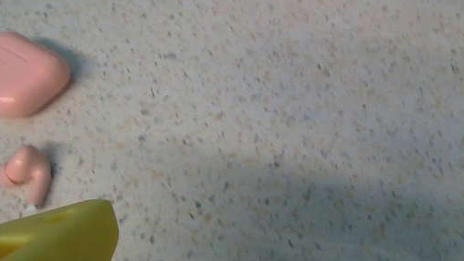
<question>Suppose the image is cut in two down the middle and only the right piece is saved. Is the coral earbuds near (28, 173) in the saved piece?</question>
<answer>No.</answer>
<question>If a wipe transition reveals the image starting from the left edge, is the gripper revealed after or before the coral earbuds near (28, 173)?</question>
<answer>After.</answer>
